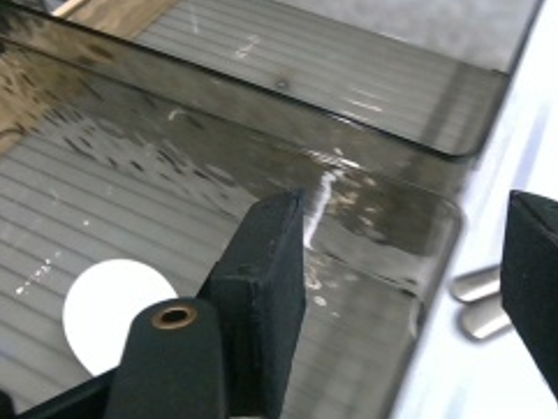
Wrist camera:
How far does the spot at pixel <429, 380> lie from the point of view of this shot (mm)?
208
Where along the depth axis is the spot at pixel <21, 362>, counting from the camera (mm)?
233
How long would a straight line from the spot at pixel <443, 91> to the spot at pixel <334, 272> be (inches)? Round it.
6
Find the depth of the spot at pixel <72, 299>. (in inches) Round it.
9
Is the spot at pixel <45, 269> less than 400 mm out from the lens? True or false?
true
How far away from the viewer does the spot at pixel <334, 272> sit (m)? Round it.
0.24
